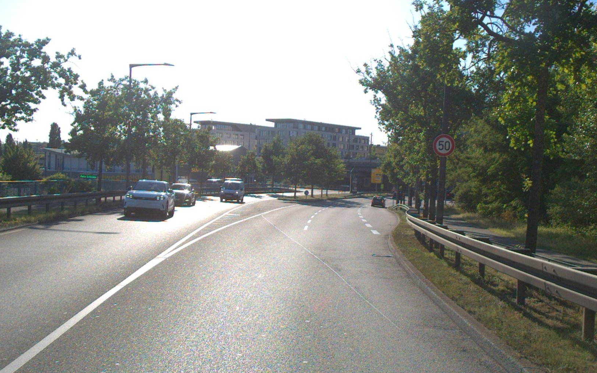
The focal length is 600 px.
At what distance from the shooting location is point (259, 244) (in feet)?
54.9

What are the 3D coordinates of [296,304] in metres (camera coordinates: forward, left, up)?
(8.16, 0.03, -1.55)

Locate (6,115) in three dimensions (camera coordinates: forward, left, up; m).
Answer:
(19.55, 9.62, 2.22)

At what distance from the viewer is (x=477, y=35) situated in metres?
9.72

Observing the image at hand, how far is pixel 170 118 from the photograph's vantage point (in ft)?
152

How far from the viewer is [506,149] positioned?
35.3 metres

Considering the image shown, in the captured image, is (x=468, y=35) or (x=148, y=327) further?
(x=468, y=35)

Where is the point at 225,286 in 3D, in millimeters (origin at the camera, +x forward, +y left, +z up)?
(9336, 1150, -1489)

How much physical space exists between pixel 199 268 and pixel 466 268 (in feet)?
17.0

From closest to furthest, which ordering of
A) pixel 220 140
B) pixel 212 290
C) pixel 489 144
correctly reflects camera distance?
pixel 212 290 → pixel 489 144 → pixel 220 140

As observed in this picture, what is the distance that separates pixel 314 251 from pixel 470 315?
8.33 meters

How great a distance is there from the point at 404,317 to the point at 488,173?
3168cm

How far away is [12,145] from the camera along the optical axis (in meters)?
72.3

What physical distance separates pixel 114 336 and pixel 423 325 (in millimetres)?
3572

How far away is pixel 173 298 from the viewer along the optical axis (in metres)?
8.08

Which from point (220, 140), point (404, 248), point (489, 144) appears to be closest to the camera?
point (404, 248)

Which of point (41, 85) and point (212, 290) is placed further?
point (41, 85)

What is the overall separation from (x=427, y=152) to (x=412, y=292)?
10171 millimetres

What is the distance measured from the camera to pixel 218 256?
43.1ft

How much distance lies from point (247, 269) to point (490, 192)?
34583mm

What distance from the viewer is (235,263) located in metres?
12.3

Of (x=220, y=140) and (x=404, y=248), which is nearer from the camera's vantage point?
(x=404, y=248)

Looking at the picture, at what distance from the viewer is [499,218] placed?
35.0 m
